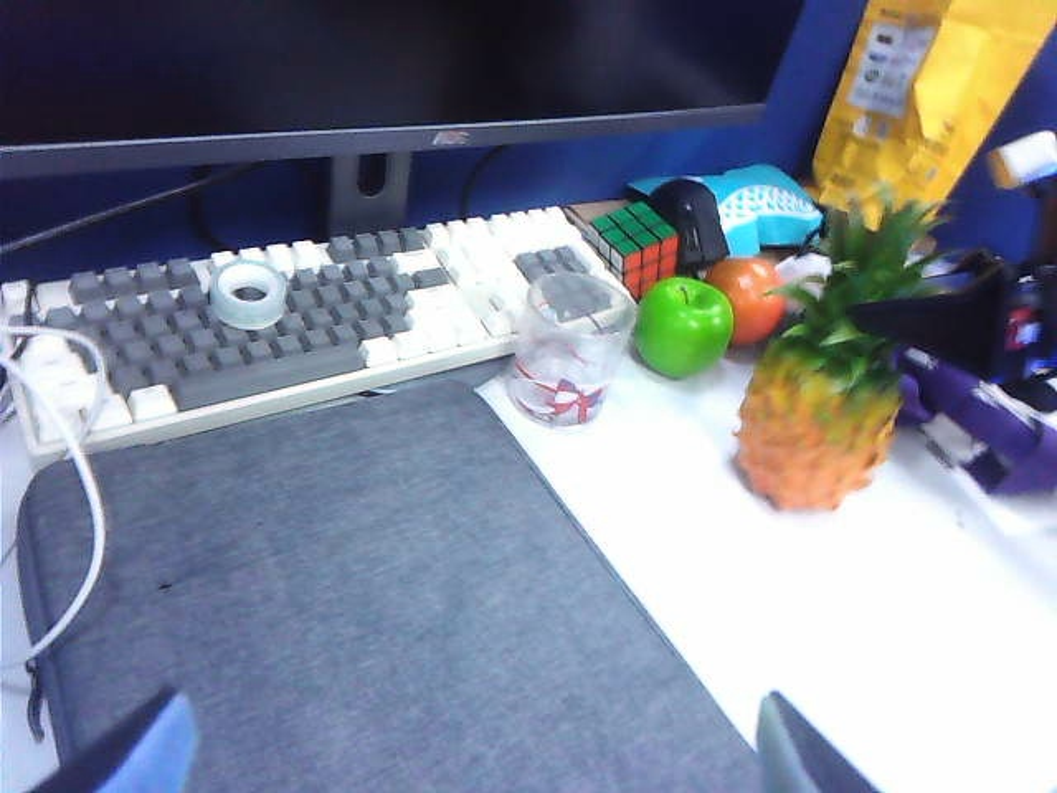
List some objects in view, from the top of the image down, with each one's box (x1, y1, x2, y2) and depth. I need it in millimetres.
1. yellow bag: [813, 0, 1057, 223]; 751 mm
2. black computer monitor: [0, 0, 801, 178]; 343 mm
3. black computer mouse: [647, 177, 728, 276]; 688 mm
4. rubik's cube: [583, 202, 677, 299]; 632 mm
5. white and gray keyboard: [13, 208, 614, 461]; 538 mm
6. white tape roll: [210, 259, 287, 330]; 505 mm
7. clear plastic cup: [507, 273, 636, 426]; 496 mm
8. green apple: [634, 278, 733, 378]; 589 mm
9. gray desk mat: [20, 383, 760, 793]; 391 mm

